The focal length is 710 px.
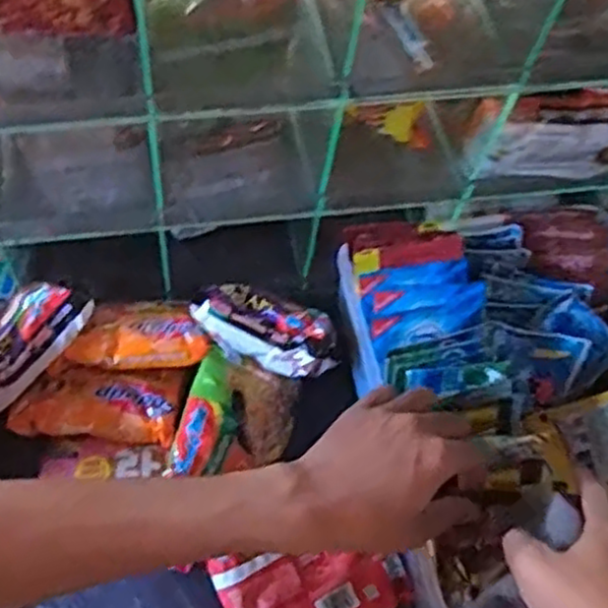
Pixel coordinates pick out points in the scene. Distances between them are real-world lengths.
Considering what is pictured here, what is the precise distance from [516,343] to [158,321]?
0.981 feet

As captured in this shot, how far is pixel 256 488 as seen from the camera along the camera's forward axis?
1.392ft

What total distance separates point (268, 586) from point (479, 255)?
1.082 ft

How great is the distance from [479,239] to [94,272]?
1.172ft

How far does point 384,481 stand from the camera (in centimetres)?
43.4

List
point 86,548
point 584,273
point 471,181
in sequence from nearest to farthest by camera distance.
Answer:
point 86,548, point 471,181, point 584,273

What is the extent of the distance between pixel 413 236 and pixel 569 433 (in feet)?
0.68

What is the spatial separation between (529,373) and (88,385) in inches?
14.51

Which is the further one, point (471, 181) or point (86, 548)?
point (471, 181)

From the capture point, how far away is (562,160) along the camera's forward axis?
0.59 meters

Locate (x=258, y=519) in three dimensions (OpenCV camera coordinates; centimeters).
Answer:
(-2.7, 12.5, 41.2)

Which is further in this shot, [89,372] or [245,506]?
[89,372]

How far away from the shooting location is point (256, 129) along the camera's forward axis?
0.66m

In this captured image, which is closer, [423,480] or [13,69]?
[423,480]

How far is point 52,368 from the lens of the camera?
556 mm

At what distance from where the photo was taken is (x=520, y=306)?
0.63 meters

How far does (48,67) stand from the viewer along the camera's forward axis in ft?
1.76

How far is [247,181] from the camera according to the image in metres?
0.68

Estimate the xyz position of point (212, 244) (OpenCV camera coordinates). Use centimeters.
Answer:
(-9.1, -5.8, 68.9)

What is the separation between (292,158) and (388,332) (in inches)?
8.56

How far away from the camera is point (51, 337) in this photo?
1.796 ft

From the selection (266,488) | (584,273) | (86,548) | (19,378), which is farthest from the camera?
(584,273)

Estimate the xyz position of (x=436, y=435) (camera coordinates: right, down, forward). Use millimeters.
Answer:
(81, 81, 453)
